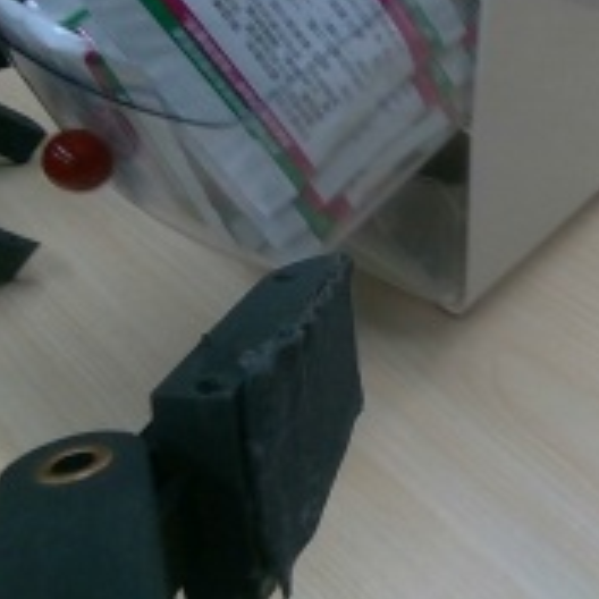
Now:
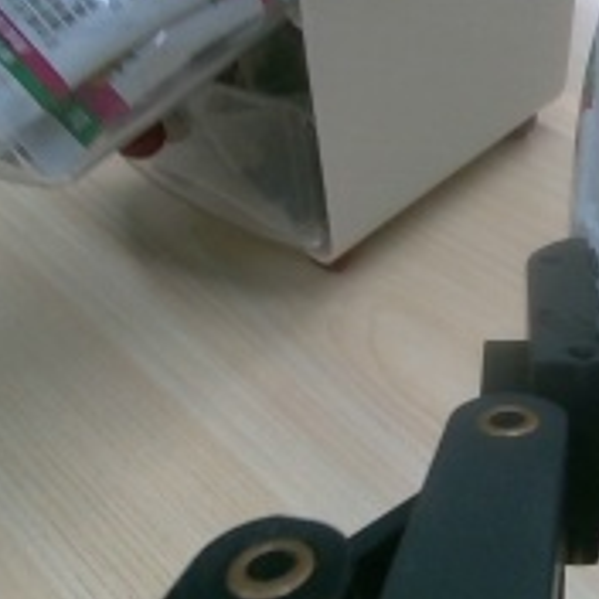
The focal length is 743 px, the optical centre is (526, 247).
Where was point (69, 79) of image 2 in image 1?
[322, 195]
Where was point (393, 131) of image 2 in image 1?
[517, 203]
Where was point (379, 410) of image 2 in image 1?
[509, 441]
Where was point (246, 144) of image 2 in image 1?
[399, 215]
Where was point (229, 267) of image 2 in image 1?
[366, 310]
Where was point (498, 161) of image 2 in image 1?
[583, 214]
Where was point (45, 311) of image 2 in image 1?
hidden
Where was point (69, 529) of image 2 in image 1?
hidden
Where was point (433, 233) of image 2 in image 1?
[535, 281]
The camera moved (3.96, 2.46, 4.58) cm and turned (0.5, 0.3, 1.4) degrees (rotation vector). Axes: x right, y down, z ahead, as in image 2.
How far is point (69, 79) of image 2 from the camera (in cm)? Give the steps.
Same point in image 1: (322, 195)
Lens distortion: small
With the camera's turn undone = (322, 195) rotated by (-0.5, -0.3, -1.4) degrees = (317, 206)
Disparity in x = 317 - 69 = 248 px
Pixels from centre = 317 - 526 = -209 px
Depth = (focal length * move right - pixels from centre * move ahead) / disparity = (743 * 3.96 - (-209) * 4.58) / 248 = (2942.28 - (-957.22)) / 248 = 3899.5 / 248 = 15.7 cm
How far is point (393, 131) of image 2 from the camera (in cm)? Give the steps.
Same point in image 1: (517, 203)
Lens distortion: small
With the camera's turn undone = (517, 203) rotated by (-0.5, -0.3, -1.4) degrees = (512, 210)
Disparity in x = 512 - 393 = 119 px
Pixels from centre = 512 - 526 = -14 px
Depth = (focal length * move right - pixels from centre * move ahead) / disparity = (743 * 3.96 - (-14) * 4.58) / 119 = (2942.28 - (-64.12)) / 119 = 3006.4 / 119 = 25.3 cm
